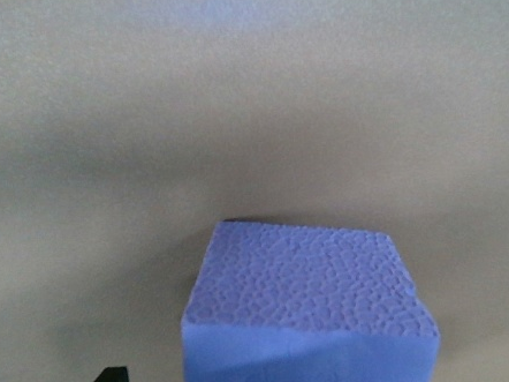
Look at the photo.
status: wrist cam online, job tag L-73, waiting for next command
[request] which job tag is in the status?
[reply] L-73
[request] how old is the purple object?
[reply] Can't tell its age from a photo.
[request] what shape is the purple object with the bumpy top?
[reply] roughly a rectangular block
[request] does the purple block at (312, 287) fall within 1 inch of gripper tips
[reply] no
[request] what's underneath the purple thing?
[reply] A plain grey surface is under it.
